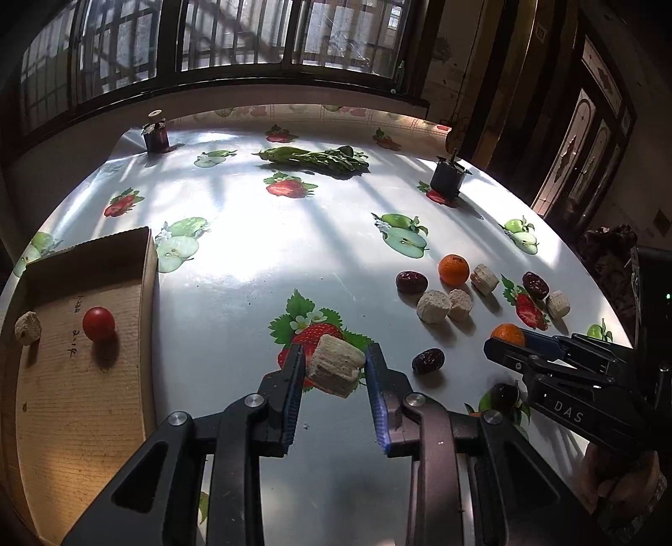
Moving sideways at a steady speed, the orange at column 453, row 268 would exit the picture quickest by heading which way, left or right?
right
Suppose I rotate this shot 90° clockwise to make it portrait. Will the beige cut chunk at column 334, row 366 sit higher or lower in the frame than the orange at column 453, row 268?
higher
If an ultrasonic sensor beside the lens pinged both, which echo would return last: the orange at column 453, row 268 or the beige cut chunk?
the orange
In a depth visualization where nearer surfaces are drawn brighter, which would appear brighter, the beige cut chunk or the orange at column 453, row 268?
the beige cut chunk
